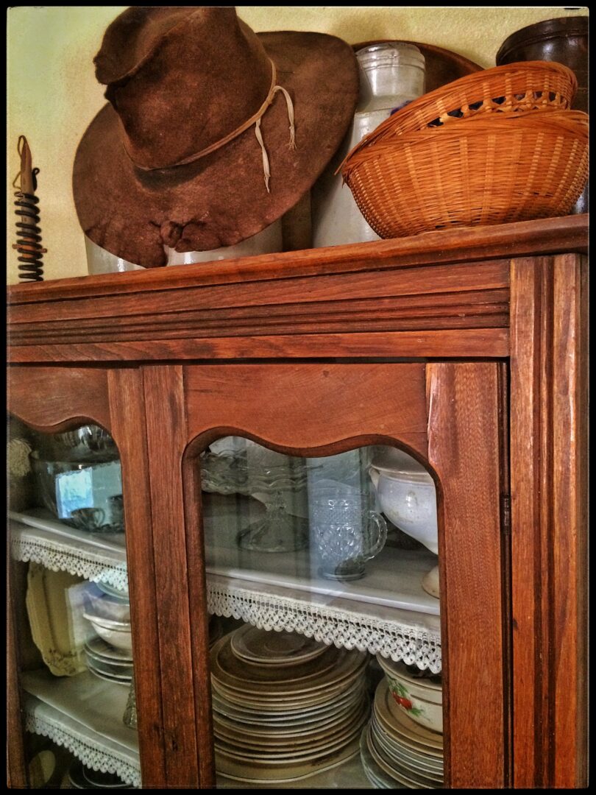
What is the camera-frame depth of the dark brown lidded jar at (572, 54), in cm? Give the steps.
Edge pixels: (575, 16), (574, 213)
True size parallel to the image plane ≈ 19.5 cm
Size in pixels = √((575 − 574)² + (213 − 16)²) = 197 px
Focal length ≈ 580 px
Depth = focal length × true size / size in pixels = 580 × 19.5 / 197 = 57.4 cm
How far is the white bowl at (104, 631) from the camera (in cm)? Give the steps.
Edge pixels: (83, 616), (130, 626)
True size parallel to the image plane ≈ 6.3 cm
Size in pixels = √((130 − 83)² + (626 − 616)²) = 48 px
Depth = focal length × true size / size in pixels = 580 × 6.3 / 48 = 76.1 cm
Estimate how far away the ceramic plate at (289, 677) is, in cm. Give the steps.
Edge pixels: (210, 667), (367, 678)
True size parallel to the image plane ≈ 17.1 cm
Size in pixels = √((367 − 210)² + (678 − 667)²) = 157 px
Depth = focal length × true size / size in pixels = 580 × 17.1 / 157 = 63.2 cm
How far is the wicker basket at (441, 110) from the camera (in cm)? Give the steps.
Edge pixels: (350, 150), (576, 90)
True size parallel to the image plane ≈ 17.5 cm
Size in pixels = √((576 − 350)² + (150 − 90)²) = 234 px
Depth = focal length × true size / size in pixels = 580 × 17.5 / 234 = 43.4 cm
